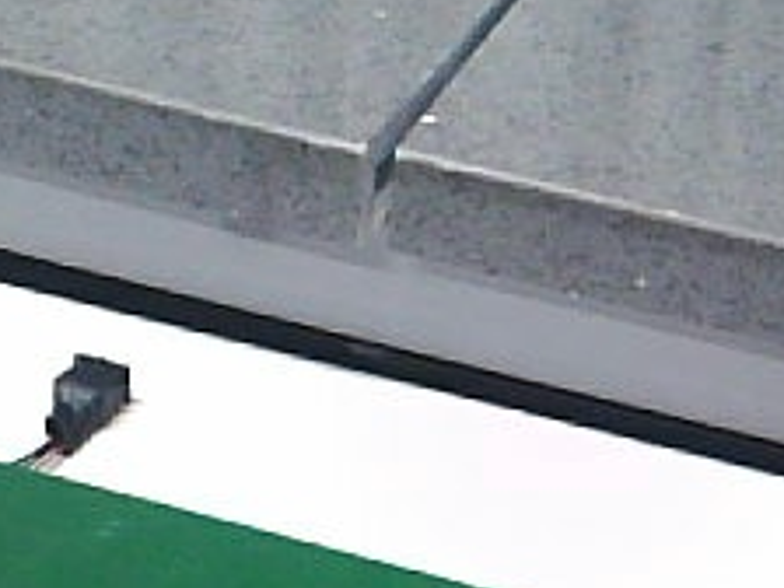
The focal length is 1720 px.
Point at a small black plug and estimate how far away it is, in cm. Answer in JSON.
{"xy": [92, 397], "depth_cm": 59.1}
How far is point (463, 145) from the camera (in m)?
0.59
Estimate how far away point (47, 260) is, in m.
0.66
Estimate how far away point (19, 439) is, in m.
0.58
